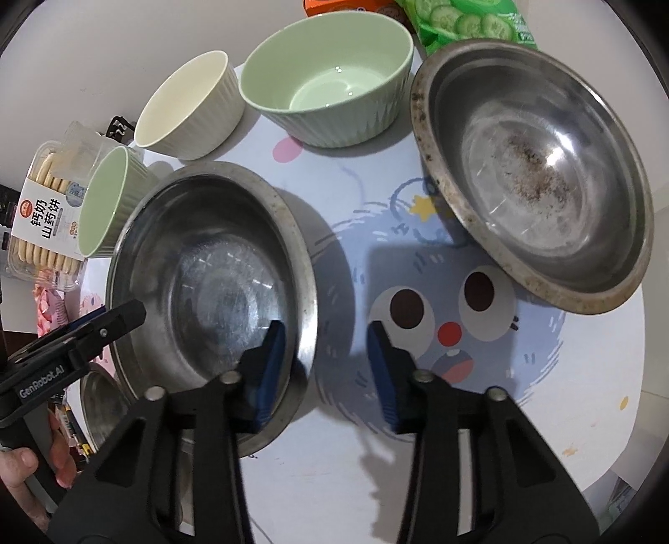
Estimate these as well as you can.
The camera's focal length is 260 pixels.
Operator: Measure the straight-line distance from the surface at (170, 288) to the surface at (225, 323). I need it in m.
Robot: About 0.058 meters
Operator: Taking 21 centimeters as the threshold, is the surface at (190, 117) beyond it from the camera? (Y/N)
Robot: N
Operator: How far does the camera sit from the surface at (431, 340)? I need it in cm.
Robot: About 13.3 centimeters
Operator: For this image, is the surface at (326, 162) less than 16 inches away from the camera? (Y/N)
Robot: Y
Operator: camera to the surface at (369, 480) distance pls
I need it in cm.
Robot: About 12.5 centimeters
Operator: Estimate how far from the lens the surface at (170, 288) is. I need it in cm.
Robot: About 17.7 centimeters
